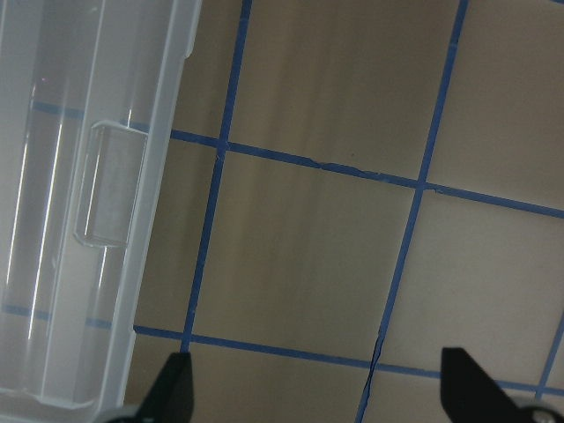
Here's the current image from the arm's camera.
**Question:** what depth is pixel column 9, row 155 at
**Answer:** About 0.446 metres

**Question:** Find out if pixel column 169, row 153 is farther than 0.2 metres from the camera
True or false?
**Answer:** True

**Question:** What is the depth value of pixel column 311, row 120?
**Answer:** About 0.461 metres

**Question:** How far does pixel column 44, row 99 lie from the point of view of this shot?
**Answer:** About 0.438 metres

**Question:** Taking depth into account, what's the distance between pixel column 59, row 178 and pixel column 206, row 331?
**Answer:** About 0.245 metres

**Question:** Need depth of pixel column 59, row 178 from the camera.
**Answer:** About 0.454 metres

